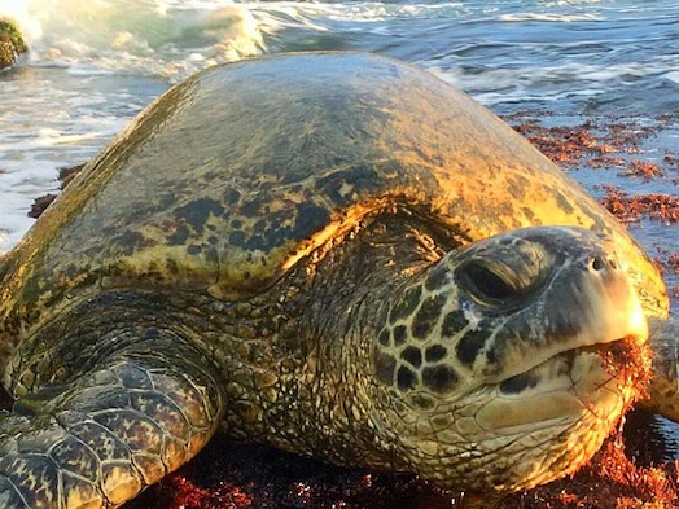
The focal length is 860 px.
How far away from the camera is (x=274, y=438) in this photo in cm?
323

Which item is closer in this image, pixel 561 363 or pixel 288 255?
pixel 561 363

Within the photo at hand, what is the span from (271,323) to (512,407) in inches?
42.1

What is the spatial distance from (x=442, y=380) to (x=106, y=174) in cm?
225

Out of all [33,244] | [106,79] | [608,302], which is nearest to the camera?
[608,302]

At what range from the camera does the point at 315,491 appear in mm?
2979

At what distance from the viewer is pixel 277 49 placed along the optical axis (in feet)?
68.0

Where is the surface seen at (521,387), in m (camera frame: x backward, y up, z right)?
(-2.40, -0.36, 0.47)

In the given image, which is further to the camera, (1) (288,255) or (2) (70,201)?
(2) (70,201)

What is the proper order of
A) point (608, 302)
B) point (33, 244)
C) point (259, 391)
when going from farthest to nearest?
point (33, 244)
point (259, 391)
point (608, 302)

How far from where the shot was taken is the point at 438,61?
18.8 metres

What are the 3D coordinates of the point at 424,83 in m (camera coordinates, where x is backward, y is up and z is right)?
(-4.69, 0.91, 0.43)

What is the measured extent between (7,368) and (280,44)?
715 inches

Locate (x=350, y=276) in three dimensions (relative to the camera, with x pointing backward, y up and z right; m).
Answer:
(-3.21, -0.08, 0.03)

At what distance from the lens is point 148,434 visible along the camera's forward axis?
2733 mm

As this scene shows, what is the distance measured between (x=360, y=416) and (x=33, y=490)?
3.52ft

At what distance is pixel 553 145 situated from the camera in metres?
10.2

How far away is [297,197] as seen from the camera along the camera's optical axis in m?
3.31

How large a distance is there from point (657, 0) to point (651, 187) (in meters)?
23.6

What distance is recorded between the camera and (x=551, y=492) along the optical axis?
303 cm

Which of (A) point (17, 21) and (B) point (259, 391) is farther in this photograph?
(A) point (17, 21)

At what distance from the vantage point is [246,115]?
3983 mm

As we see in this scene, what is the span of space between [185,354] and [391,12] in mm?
26751
